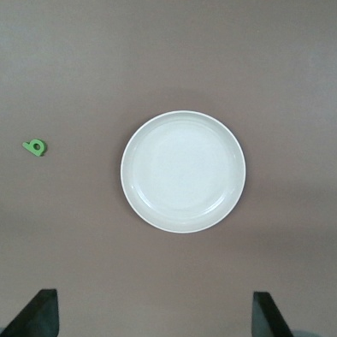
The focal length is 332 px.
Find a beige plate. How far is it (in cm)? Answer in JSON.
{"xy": [183, 172], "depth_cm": 54.4}
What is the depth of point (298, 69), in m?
0.518
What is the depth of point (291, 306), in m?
0.600
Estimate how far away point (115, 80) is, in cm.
51.8
